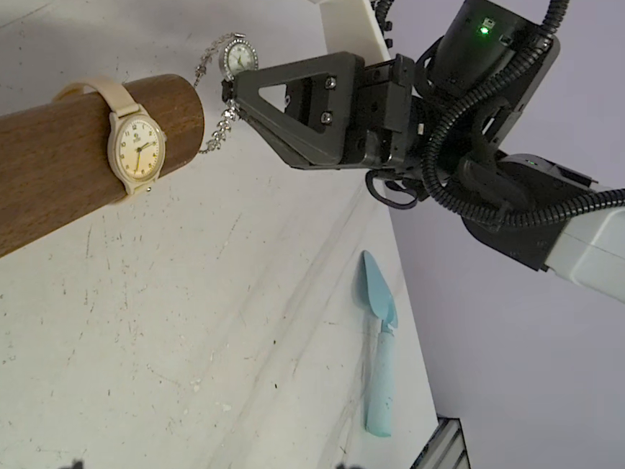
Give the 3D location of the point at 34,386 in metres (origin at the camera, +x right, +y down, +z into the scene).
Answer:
(-0.154, 0.079, 0.245)

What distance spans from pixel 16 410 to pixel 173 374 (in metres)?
0.114

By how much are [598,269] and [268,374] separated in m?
0.245

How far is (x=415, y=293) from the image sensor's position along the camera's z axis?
0.782 metres

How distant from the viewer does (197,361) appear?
35.4 centimetres

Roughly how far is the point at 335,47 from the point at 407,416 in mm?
459

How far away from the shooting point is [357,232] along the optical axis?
0.619m

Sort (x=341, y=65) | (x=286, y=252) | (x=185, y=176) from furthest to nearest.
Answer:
(x=286, y=252), (x=185, y=176), (x=341, y=65)

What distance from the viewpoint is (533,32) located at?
0.345m

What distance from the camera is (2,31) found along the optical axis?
259mm

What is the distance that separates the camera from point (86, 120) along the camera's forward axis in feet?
0.671

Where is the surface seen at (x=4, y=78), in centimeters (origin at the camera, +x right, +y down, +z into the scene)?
(-18.2, -8.6, 25.6)

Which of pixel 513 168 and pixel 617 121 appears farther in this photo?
pixel 617 121

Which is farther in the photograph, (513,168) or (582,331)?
(582,331)

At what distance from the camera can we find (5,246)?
17.3 centimetres

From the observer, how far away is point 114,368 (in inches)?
11.49

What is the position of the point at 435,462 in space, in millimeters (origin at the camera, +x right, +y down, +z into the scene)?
(151, 279, 690)

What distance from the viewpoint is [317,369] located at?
1.610 ft

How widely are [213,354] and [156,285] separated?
7.4cm

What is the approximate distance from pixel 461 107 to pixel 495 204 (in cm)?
6.5

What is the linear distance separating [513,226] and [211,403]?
239 mm

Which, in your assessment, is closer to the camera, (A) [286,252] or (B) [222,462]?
(B) [222,462]

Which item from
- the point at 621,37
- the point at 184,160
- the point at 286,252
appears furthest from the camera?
the point at 621,37
